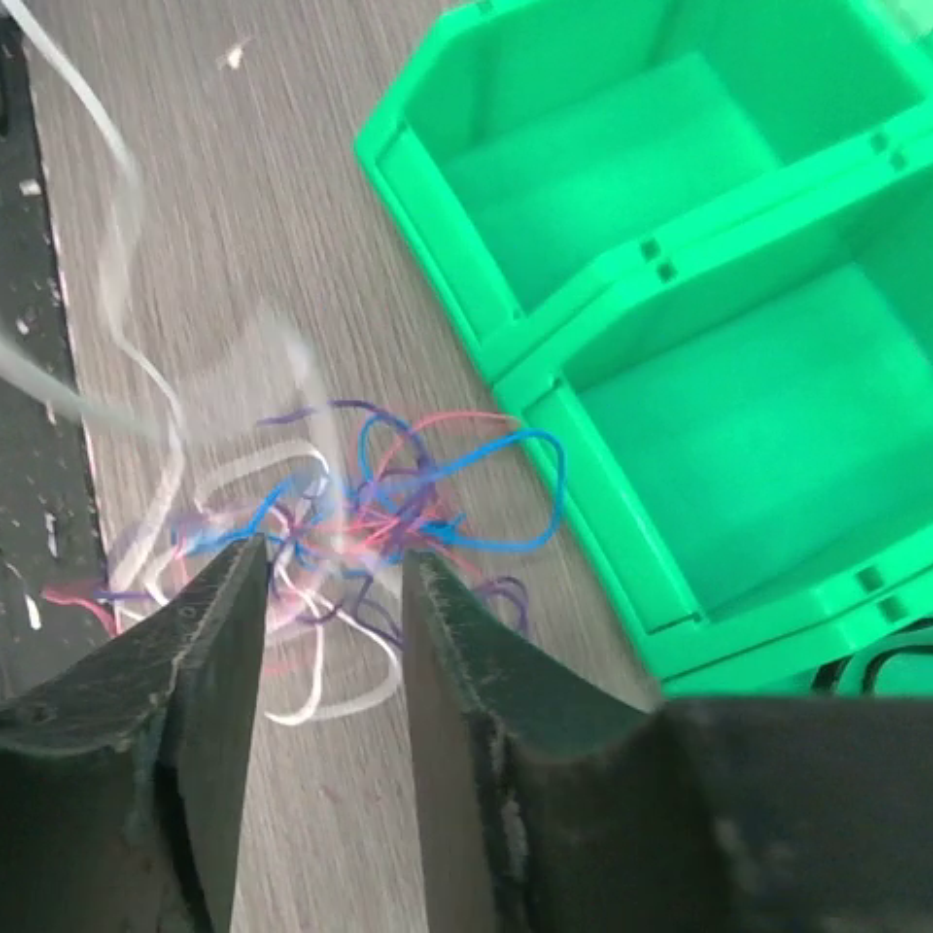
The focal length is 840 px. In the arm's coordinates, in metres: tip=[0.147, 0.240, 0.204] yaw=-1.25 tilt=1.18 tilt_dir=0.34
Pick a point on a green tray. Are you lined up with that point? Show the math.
Green tray: at (591, 127)
Going straight down, the gripper lands at: (368, 653)
Error right in the image ≈ 0.102 m
Error up in the image ≈ 0.230 m
Image right, in the arm's axes = (cos(yaw), sin(yaw)) = (cos(-1.25), sin(-1.25)) = (0.315, -0.949)
Image up, in the arm's axes = (-sin(yaw), cos(yaw)) = (0.949, 0.315)
Move = error right · image right + error up · image up = 0.102 · (0.315, -0.949) + 0.230 · (0.949, 0.315) = (0.250, -0.024) m
Target = tip + move = (0.147, 0.240) + (0.250, -0.024) = (0.397, 0.216) m
Distance to move = √(0.250² + (-0.024)²) = 0.251 m
Lined up (within 0.02 m)? 0.251 ≥ 0.02, so no
